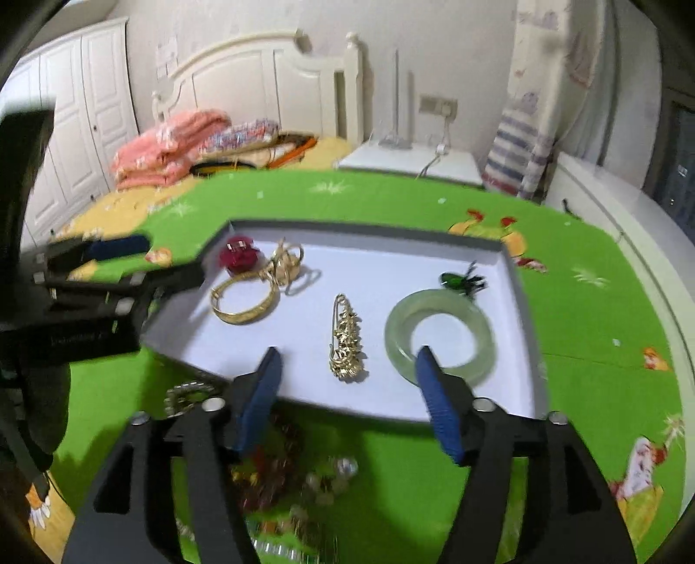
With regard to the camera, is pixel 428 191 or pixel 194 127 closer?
pixel 428 191

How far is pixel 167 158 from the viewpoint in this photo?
38.39 inches

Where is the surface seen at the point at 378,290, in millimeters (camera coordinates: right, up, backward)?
(25, -3, -229)

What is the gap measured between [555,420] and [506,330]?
0.15m

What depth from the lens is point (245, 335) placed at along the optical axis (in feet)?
0.66

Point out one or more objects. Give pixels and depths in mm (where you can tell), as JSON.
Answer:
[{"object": "jade bangle", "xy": [439, 336]}, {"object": "gold bangle", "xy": [246, 300]}, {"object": "grey-rimmed tray", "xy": [369, 228], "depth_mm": 251}, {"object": "gold brooch", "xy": [345, 343], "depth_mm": 185}, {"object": "green pendant", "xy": [461, 280], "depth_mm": 220}]

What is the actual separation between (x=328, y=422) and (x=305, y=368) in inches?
1.69

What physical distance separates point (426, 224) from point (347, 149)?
952mm

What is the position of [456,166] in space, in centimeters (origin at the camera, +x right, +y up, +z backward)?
(40.7, 45.9, -89.1)

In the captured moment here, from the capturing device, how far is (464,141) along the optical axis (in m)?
1.05

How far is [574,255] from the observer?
0.26 meters

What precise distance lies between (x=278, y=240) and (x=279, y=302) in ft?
0.29

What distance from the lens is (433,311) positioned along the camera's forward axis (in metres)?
0.20

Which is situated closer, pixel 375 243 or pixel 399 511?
pixel 399 511

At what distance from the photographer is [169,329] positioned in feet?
0.64

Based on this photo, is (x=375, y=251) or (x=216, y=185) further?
(x=216, y=185)

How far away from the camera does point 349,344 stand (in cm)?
18.4

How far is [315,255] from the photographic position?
26.6 cm
